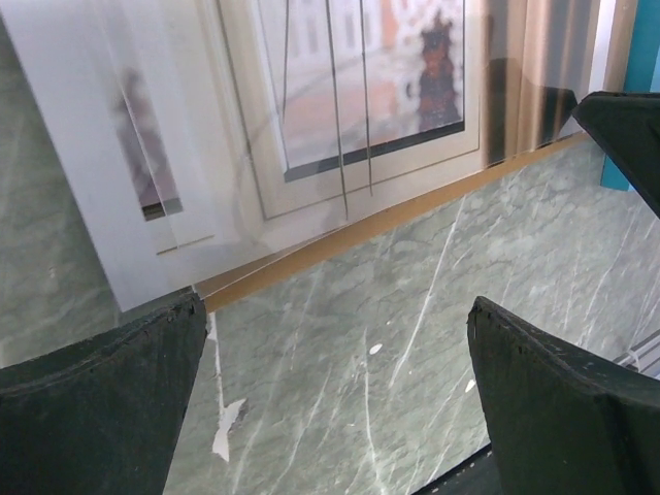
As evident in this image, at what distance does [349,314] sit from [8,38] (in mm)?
161

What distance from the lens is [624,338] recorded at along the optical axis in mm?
453

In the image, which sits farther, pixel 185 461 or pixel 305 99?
pixel 185 461

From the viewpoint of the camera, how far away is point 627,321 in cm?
44.3

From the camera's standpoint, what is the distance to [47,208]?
13.7 cm

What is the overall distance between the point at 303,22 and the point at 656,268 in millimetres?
463

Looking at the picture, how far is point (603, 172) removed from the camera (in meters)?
0.31

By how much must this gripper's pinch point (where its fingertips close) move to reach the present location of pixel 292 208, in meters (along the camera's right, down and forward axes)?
(-0.017, -0.034, 0.028)

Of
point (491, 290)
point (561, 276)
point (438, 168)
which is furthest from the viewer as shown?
point (561, 276)

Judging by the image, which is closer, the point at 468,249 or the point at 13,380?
the point at 13,380

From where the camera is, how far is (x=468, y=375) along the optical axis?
0.979ft

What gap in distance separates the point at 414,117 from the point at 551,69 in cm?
10.7

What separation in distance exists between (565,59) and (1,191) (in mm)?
272

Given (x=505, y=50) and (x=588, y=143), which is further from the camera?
(x=588, y=143)

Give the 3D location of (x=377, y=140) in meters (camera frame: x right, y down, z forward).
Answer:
(0.021, -0.045, 0.189)

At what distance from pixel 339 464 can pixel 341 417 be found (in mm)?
33

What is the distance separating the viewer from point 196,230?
0.16 meters

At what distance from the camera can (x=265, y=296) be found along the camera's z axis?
189 millimetres

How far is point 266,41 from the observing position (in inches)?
5.95

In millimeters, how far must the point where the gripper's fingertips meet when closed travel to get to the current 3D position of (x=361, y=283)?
68

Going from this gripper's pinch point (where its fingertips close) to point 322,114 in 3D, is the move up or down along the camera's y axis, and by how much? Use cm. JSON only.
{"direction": "up", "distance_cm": 6.9}

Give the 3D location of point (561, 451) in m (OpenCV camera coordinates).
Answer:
(0.043, 0.038, 0.079)

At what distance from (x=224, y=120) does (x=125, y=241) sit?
0.05 meters

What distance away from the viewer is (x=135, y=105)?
0.14 m

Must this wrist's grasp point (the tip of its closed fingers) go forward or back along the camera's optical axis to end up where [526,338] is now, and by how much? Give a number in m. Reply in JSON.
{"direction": "back", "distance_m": 0.050}

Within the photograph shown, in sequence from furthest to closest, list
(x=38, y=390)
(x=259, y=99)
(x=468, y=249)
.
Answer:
1. (x=468, y=249)
2. (x=259, y=99)
3. (x=38, y=390)

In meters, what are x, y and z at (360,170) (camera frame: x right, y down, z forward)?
(0.013, -0.033, 0.189)
